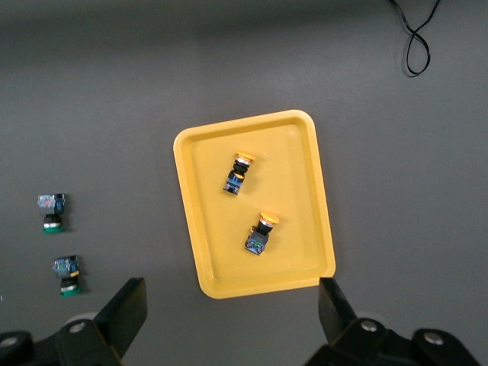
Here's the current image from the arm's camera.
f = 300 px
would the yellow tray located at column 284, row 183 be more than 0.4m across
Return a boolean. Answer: False
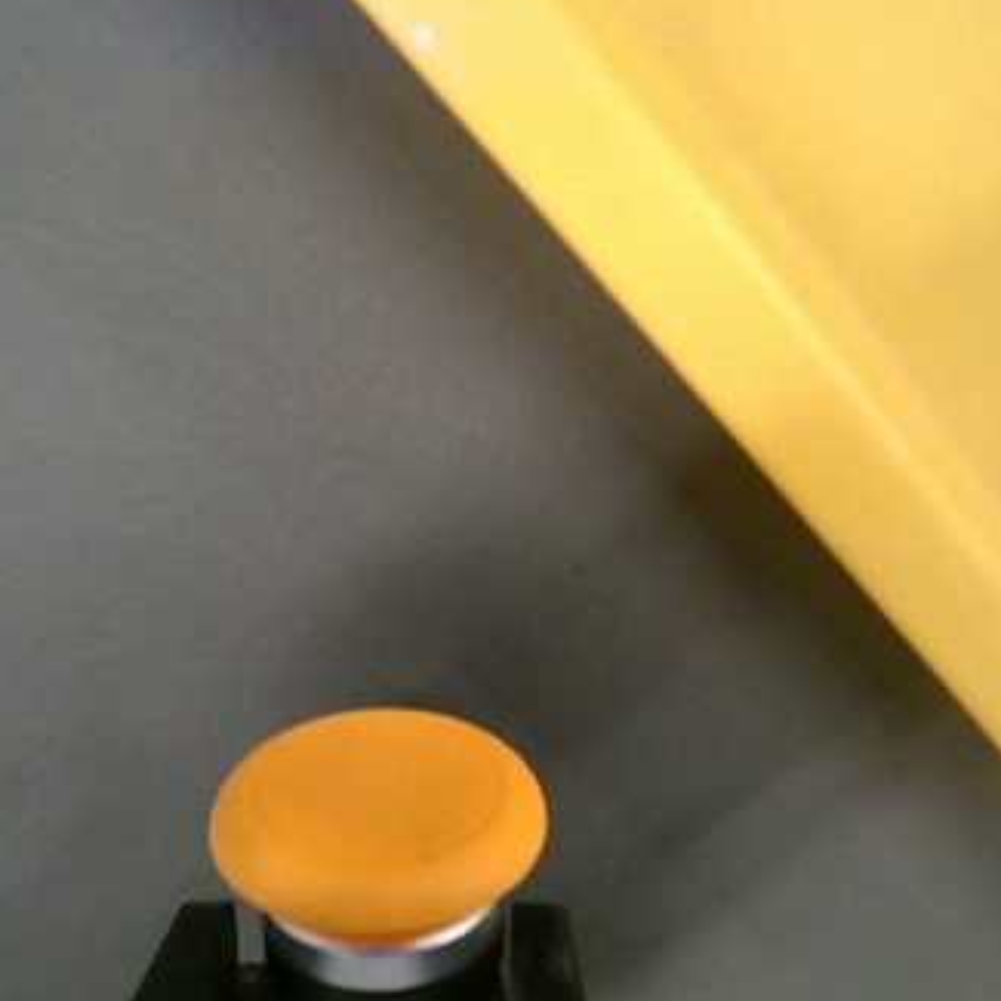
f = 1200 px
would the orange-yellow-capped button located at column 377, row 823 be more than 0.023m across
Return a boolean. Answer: True
